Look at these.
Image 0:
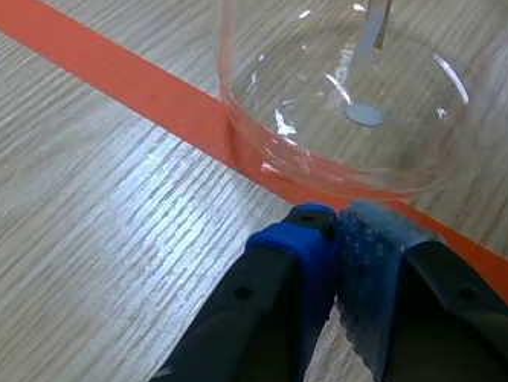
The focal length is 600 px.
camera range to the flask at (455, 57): 21.4 cm
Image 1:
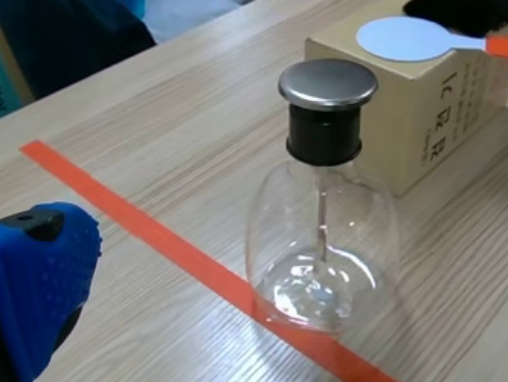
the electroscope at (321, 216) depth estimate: 32.6 cm
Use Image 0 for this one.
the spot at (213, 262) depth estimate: 16.9 cm
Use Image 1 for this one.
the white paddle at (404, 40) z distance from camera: 42.2 cm
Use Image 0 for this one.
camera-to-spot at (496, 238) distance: 17.3 cm
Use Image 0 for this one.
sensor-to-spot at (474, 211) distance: 17.8 cm
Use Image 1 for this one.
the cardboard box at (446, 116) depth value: 45.0 cm
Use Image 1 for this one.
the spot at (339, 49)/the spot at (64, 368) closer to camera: The spot at (64, 368)
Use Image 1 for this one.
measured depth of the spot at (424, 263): 40.2 cm
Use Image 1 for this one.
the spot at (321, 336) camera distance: 36.2 cm
